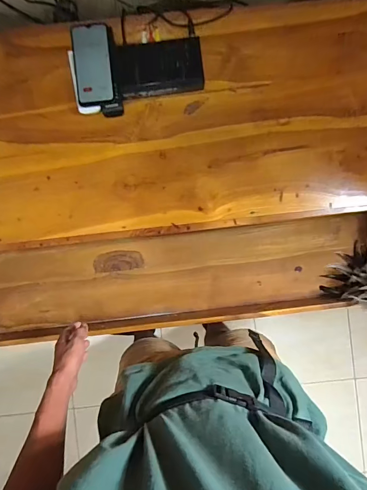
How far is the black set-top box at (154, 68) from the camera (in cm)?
68.0
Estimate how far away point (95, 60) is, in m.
0.67
